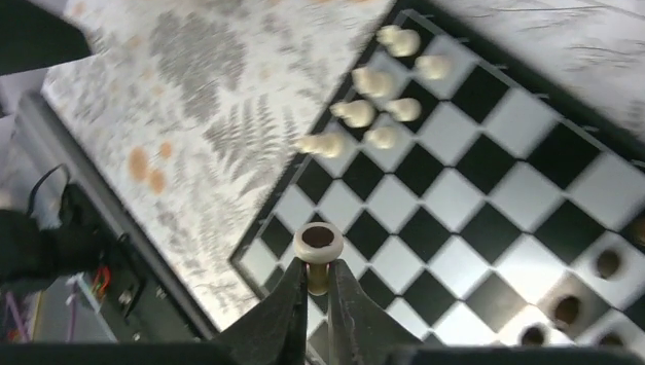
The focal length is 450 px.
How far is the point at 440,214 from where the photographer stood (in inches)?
11.90

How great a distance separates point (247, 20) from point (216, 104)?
0.281ft

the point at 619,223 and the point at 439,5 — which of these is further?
the point at 439,5

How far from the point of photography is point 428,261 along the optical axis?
0.307 meters

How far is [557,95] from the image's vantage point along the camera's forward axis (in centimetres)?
26.4

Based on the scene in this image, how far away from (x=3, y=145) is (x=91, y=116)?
26.1cm

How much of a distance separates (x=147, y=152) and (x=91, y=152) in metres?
0.126

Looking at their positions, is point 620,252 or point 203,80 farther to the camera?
point 203,80

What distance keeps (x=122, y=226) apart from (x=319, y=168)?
308 millimetres

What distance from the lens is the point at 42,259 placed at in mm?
481

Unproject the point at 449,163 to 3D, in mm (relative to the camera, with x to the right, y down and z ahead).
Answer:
(85, -12, 299)

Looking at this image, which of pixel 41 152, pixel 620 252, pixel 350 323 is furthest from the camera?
pixel 41 152

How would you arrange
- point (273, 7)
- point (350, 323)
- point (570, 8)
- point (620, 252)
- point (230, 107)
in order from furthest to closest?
point (230, 107)
point (273, 7)
point (570, 8)
point (620, 252)
point (350, 323)

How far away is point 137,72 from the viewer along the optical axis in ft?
1.715

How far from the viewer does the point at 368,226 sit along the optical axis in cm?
33.4

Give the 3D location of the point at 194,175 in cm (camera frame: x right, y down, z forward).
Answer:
(-13.4, -0.7, 46.9)

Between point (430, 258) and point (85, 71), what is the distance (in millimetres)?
515

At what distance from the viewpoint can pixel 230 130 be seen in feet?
1.439

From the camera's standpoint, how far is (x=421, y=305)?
310 millimetres

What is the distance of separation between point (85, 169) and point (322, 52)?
0.384m

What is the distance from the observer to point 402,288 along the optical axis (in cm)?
31.8

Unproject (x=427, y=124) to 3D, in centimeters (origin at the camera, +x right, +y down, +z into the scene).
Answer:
(7.2, -3.9, 30.8)

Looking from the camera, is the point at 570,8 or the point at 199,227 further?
the point at 199,227
